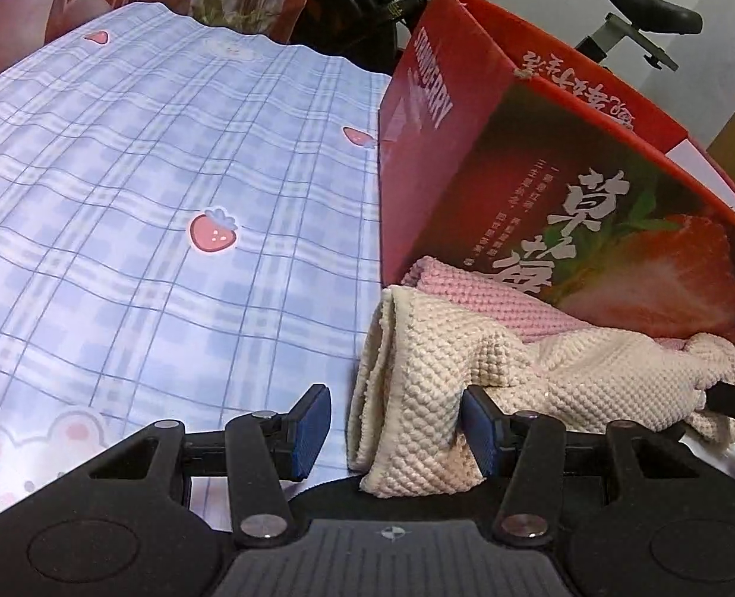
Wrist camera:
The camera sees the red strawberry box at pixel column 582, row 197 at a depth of 0.158 meters.
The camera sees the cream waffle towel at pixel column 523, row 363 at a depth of 0.151 meters.
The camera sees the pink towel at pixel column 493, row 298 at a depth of 0.184 meters.
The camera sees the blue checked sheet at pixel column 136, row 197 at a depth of 0.193 meters.
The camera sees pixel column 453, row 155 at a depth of 0.161 meters.
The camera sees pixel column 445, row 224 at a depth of 0.173 meters.
